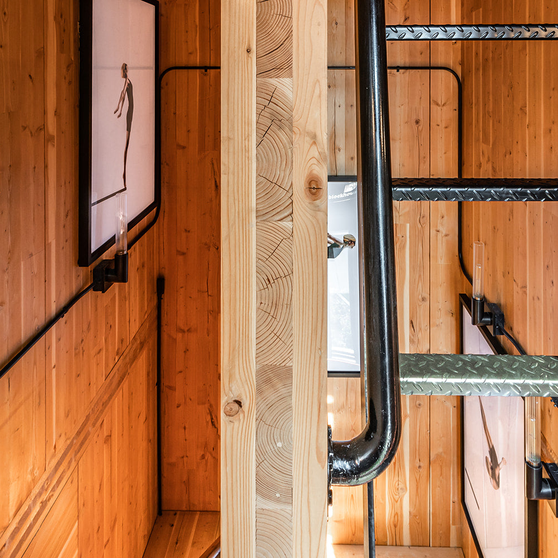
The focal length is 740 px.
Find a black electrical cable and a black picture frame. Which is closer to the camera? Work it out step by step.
Black electrical cable: at (158, 394), depth ~ 312.0 cm
Black picture frame: at (531, 503), depth ~ 206.1 cm
Depths: 206.1 < 312.0
Closer: black picture frame
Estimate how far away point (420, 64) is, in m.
2.936
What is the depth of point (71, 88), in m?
1.881
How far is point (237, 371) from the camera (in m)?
0.826
